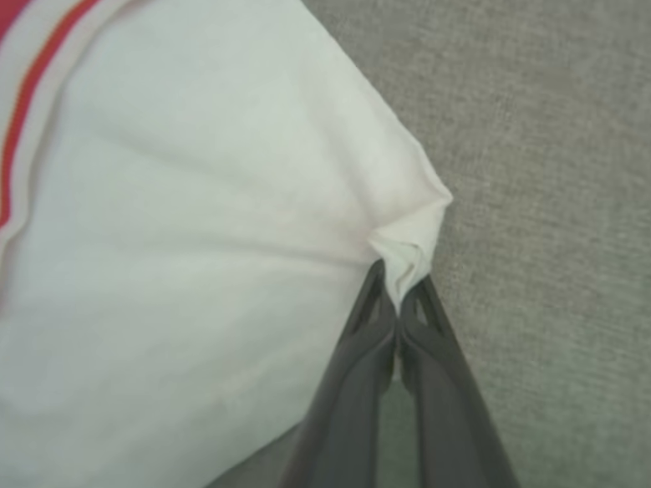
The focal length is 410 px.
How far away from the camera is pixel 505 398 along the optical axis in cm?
9.4

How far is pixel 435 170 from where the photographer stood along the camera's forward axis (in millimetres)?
101

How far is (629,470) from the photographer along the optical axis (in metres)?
0.089

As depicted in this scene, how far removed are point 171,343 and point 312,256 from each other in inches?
1.51

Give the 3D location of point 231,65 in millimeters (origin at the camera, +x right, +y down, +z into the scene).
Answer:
(-24, -45, 106)

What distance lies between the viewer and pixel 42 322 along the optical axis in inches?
4.11

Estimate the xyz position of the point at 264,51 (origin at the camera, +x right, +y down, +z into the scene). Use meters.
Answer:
(-0.015, -0.050, 0.106)

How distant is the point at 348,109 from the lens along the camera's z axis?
10.1 cm

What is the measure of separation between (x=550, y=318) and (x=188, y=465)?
9.3cm

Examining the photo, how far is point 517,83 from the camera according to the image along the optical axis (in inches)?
4.01

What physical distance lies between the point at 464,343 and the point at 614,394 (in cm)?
3.9

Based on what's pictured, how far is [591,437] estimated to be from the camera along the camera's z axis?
0.299 ft

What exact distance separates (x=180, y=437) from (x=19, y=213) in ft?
0.218

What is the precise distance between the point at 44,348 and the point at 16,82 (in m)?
0.066

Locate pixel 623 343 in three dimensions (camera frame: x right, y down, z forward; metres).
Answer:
(0.073, 0.025, 0.092)

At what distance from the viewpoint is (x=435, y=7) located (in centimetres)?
10.7

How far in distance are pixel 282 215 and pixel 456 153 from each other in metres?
0.047

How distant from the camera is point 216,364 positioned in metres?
0.099
